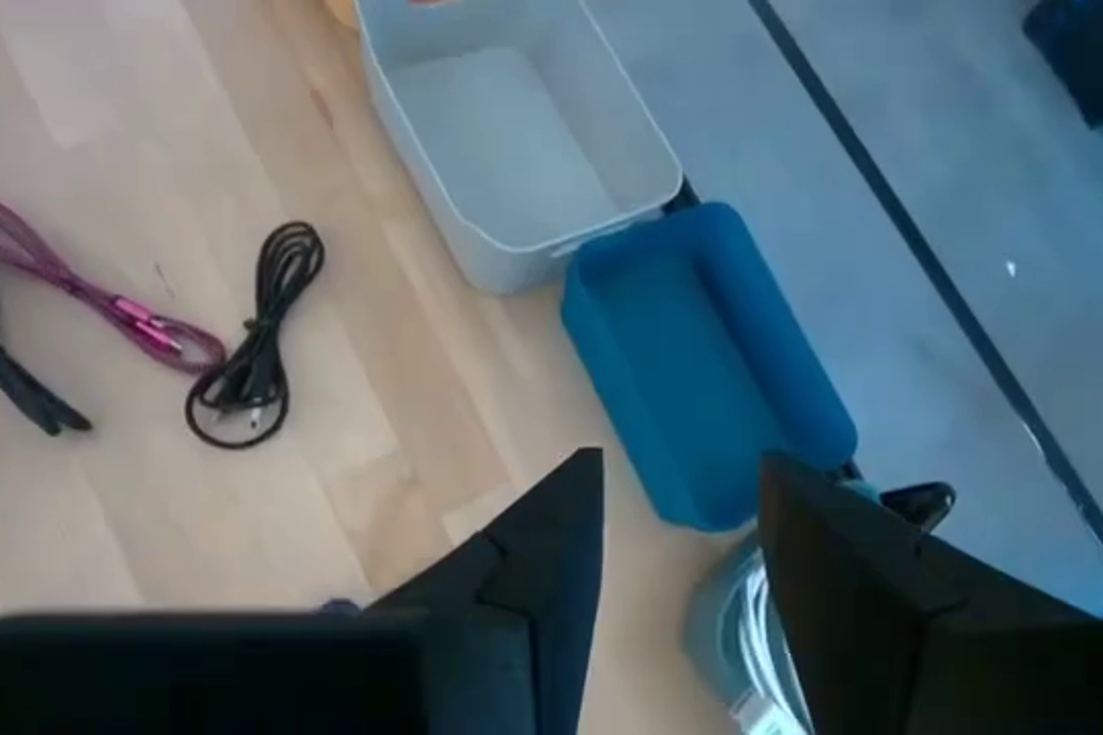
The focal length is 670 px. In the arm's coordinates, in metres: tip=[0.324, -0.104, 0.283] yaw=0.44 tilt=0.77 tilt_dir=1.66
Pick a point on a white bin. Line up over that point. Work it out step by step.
White bin: pixel (517, 133)
Spot straight below the gripper: (475, 569)
Gap right in the picture ≈ 0.006 m
Gap up in the picture ≈ 0.295 m
Picture right, in the arm's axes = (cos(yaw), sin(yaw)) = (cos(0.44), sin(0.44)) = (0.905, 0.426)
Picture up, in the arm's axes = (-sin(yaw), cos(yaw)) = (-0.426, 0.905)
Move = gap right · picture right + gap up · picture up = 0.006 · (0.905, 0.426) + 0.295 · (-0.426, 0.905) = (-0.120, 0.270) m
Target = tip + move = (0.324, -0.104) + (-0.120, 0.270) = (0.204, 0.166) m
Length of the move = √((-0.120)² + 0.270²) = 0.295 m
Lined up before the move (within 0.02 m)? 0.295 ≥ 0.02, so no
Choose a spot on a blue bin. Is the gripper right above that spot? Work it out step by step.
Blue bin: pixel (711, 368)
Spot straight below the gripper: (475, 569)
Gap right in the picture ≈ 0.153 m
Gap up in the picture ≈ 0.137 m
Picture right, in the arm's axes = (cos(yaw), sin(yaw)) = (cos(0.44), sin(0.44)) = (0.905, 0.426)
Picture up, in the arm's axes = (-sin(yaw), cos(yaw)) = (-0.426, 0.905)
Move = gap right · picture right + gap up · picture up = 0.153 · (0.905, 0.426) + 0.137 · (-0.426, 0.905) = (0.080, 0.189) m
Target = tip + move = (0.324, -0.104) + (0.080, 0.189) = (0.404, 0.085) m
Length of the move = √(0.080² + 0.189²) = 0.205 m
Lined up (within 0.02 m)? 0.205 ≥ 0.02, so no
